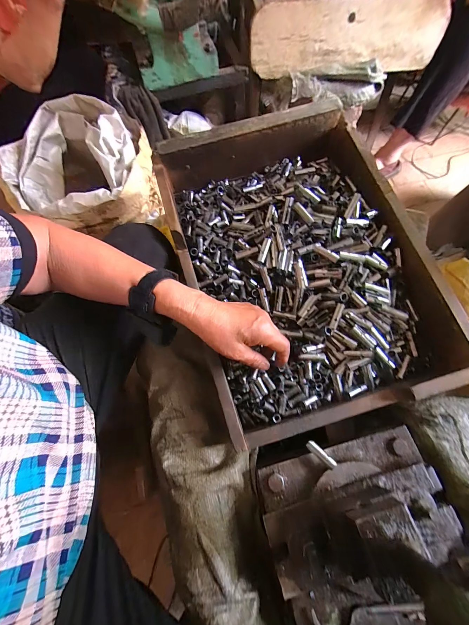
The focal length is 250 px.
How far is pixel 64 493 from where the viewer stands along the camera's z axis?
0.892 ft

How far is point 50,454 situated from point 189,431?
16.8cm

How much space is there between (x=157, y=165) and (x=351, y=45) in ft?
2.698

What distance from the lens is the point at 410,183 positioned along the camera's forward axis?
1141 millimetres

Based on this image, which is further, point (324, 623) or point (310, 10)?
point (310, 10)

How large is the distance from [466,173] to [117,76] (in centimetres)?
145.2

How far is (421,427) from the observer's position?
340 mm

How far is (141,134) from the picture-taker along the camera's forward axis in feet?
2.144

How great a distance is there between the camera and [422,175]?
1.167 metres

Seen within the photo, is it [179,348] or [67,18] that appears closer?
[179,348]

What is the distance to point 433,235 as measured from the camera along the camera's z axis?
0.792 meters

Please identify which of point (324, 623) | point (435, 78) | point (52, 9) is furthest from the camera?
point (435, 78)

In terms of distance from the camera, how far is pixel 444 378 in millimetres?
312

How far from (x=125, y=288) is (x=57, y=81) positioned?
1165 mm

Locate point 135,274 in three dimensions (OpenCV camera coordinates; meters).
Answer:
(-0.118, -0.045, 0.302)

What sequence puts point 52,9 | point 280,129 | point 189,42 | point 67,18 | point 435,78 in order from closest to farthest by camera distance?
point 280,129 → point 52,9 → point 189,42 → point 67,18 → point 435,78

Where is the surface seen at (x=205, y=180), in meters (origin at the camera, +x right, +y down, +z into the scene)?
(-0.055, -0.254, 0.488)

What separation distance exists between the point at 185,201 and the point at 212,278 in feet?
0.576

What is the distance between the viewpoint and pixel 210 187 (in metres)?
0.466

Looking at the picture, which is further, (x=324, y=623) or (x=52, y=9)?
(x=52, y=9)

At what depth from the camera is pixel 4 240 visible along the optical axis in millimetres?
242

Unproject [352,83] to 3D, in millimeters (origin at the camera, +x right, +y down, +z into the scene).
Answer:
(361, -697, 774)

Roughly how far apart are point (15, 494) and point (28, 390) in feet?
0.289
